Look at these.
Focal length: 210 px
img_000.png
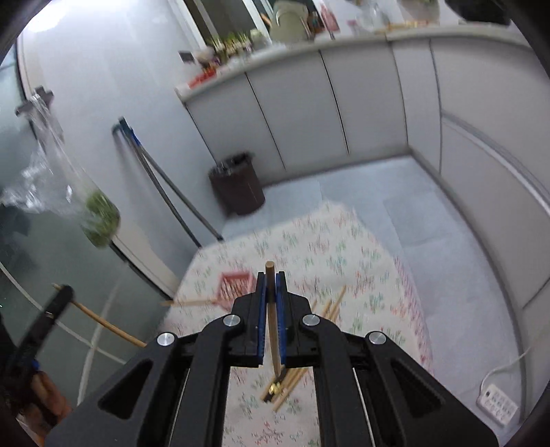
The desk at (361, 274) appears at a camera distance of forty-one centimetres.
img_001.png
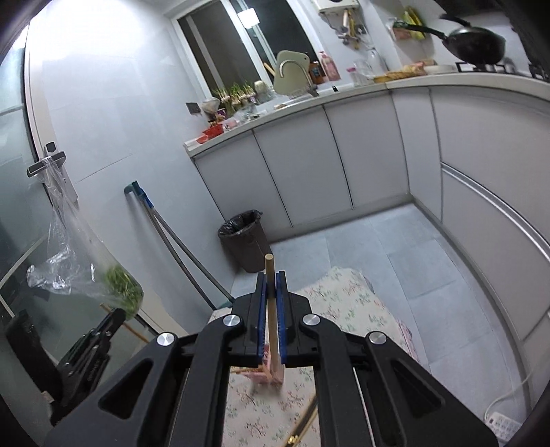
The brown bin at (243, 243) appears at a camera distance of one hundred fourteen centimetres.
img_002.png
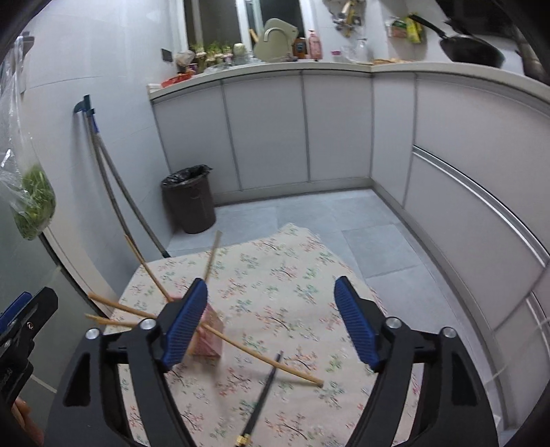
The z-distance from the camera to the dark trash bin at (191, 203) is ninety-eight centimetres.
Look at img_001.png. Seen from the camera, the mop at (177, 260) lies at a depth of seventy-four centimetres.
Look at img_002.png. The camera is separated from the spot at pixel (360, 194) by one hundred twenty-three centimetres.
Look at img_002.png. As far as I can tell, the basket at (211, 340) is twenty-nine centimetres from the camera.
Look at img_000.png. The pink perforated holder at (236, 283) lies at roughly forty-four centimetres from the camera.
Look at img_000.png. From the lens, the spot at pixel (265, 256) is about fifty-six centimetres away.
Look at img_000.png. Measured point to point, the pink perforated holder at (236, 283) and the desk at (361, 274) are twenty-seven centimetres apart.
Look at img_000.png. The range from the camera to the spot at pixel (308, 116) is one hundred three centimetres.
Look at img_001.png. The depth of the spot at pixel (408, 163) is one hundred one centimetres.
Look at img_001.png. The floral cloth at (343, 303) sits fifty-three centimetres from the camera.
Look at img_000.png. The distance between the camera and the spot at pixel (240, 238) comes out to sixty-five centimetres.
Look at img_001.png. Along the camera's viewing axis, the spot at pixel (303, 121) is one hundred centimetres out.
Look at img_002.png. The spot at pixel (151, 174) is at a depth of ninety-two centimetres.
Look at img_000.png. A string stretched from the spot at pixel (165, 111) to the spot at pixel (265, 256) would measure eighty-eight centimetres.
